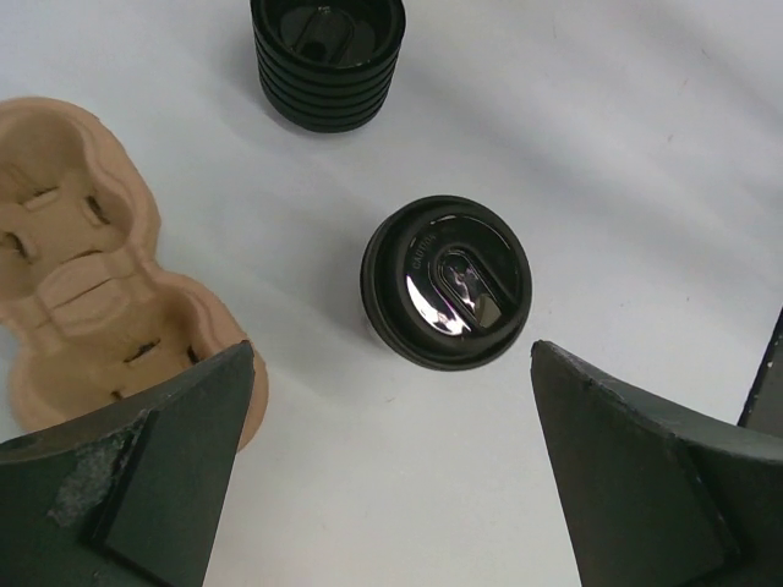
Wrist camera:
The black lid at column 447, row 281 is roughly 85mm across.
